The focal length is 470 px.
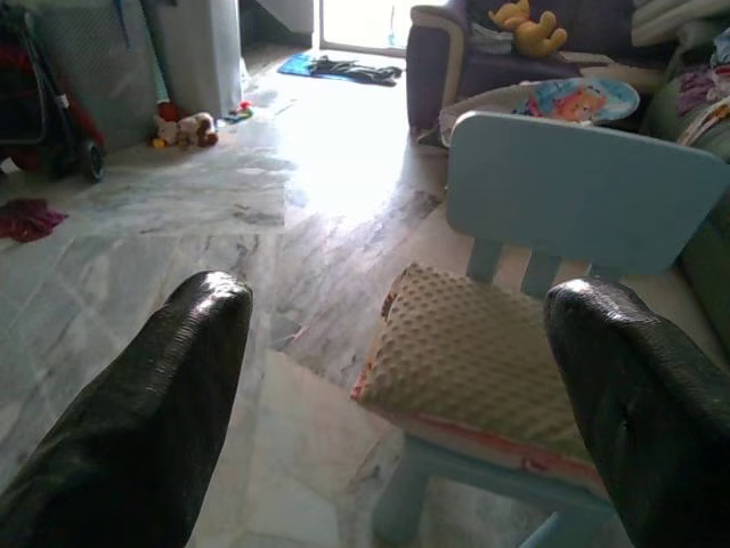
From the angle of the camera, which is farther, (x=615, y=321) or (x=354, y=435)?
(x=354, y=435)

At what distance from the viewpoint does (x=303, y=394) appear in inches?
40.76

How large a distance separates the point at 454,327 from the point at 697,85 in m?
1.382

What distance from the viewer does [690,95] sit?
1.446 metres

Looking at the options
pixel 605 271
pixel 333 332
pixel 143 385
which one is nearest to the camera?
pixel 143 385

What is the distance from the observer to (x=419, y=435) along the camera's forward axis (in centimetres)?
62.2

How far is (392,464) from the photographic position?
0.928m

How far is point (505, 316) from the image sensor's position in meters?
0.674

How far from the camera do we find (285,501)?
2.847 feet

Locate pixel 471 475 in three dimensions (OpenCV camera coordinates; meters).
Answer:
(0.138, 0.268, 0.632)

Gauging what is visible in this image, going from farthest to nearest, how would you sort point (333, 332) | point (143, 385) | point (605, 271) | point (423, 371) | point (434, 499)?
point (333, 332) > point (434, 499) > point (605, 271) > point (423, 371) > point (143, 385)

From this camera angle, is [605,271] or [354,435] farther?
[354,435]

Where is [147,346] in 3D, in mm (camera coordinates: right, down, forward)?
(-33, 10, 70)

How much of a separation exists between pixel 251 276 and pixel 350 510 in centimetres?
68.7

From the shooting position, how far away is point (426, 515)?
865 mm

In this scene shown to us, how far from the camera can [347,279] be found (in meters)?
1.324

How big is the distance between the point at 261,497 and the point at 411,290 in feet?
1.631

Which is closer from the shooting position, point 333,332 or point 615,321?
point 615,321

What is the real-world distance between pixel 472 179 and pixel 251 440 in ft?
2.197

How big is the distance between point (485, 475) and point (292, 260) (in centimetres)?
89.2

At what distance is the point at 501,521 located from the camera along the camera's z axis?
0.867 m

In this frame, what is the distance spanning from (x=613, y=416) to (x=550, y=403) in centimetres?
54.9

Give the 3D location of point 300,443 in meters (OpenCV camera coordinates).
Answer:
(-0.142, 0.339, 0.952)
